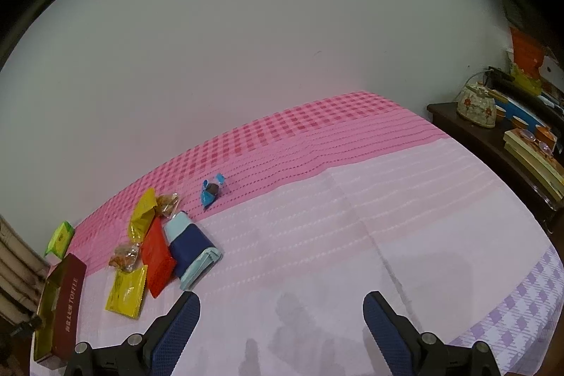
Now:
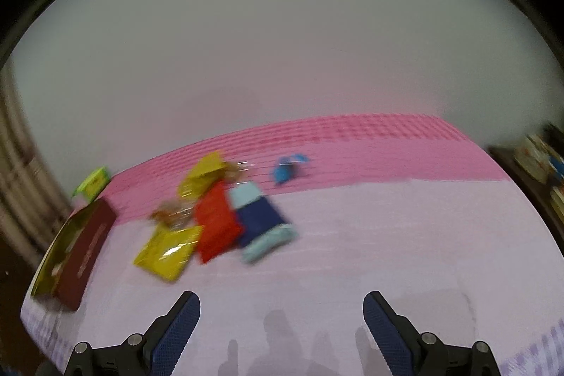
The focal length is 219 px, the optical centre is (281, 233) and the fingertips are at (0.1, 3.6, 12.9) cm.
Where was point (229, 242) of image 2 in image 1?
[169, 275]
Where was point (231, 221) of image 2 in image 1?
[167, 255]
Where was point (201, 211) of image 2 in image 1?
[144, 251]
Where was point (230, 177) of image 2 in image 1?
[167, 211]
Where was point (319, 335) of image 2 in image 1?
[249, 344]
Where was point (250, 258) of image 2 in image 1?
[187, 285]
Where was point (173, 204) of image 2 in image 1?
[125, 248]
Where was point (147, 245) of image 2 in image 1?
[112, 290]
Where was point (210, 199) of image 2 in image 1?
[150, 238]
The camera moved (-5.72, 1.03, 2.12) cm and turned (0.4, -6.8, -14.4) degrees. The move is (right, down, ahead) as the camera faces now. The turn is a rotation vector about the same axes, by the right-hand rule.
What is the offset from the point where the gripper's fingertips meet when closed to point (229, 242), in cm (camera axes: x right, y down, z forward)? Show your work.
Same point in image 1: (169, 275)
Lens distortion: too large to triangulate
Depth by eye ≈ 21.9 cm
Right of the camera = (x − centre x) × depth / focal length = (229 − 281) × 21.9 / 219 = -5.2 cm
Down from the camera = (y − centre y) × depth / focal length = (242 − 233) × 21.9 / 219 = 0.9 cm
Offset = (right, down, depth) − fingertips = (-5.2, 0.9, 21.9) − (0.1, 3.6, 12.9) = (-5.3, -2.7, 9.0) cm
Would closing now pinch that exact spot? no
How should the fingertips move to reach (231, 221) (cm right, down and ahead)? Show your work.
Same point in image 1: (167, 255)
Lens distortion: too large to triangulate
Depth by eye ≈ 21.6 cm
Right of the camera = (x − centre x) × depth / focal length = (231 − 281) × 21.6 / 219 = -4.9 cm
Down from the camera = (y − centre y) × depth / focal length = (221 − 233) × 21.6 / 219 = -1.2 cm
Offset = (right, down, depth) − fingertips = (-4.9, -1.2, 21.6) − (0.1, 3.6, 12.9) = (-5.0, -4.8, 8.7) cm
Would closing now pinch that exact spot? no
